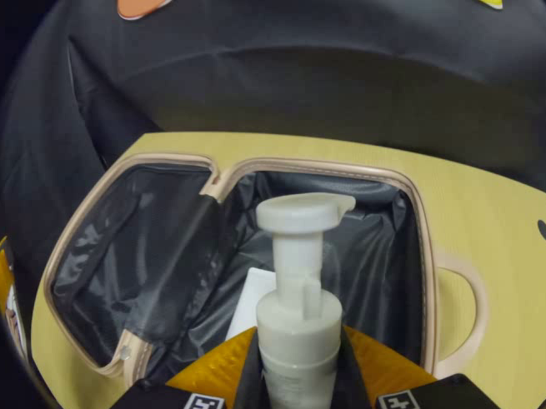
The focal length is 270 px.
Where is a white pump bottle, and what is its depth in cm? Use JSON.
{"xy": [298, 323], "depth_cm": 9.5}
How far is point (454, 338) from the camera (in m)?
0.244
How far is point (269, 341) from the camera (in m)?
0.098
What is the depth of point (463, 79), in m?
0.360
